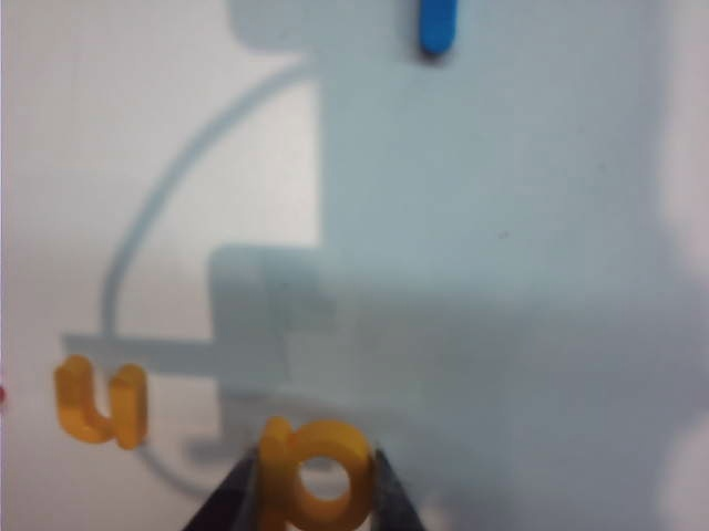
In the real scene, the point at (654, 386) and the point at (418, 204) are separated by 3 in, point to point.
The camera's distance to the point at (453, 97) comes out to 4 in.
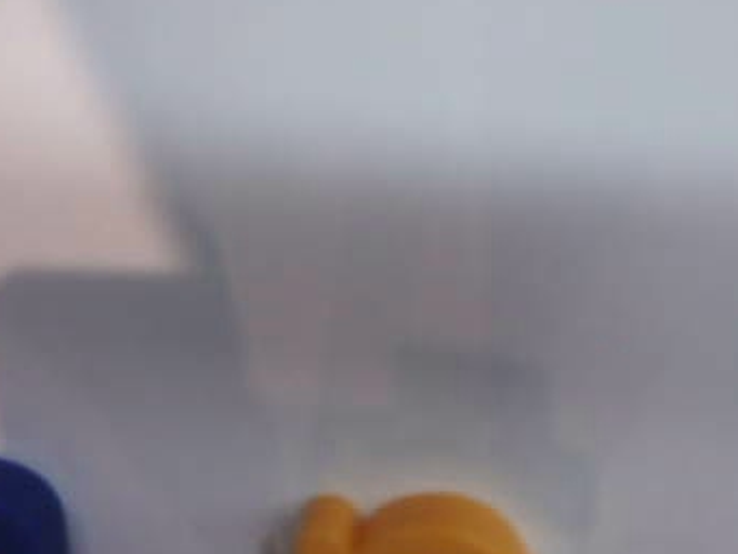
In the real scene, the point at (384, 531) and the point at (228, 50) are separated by 2 in, point to point.
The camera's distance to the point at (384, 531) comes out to 4 in.
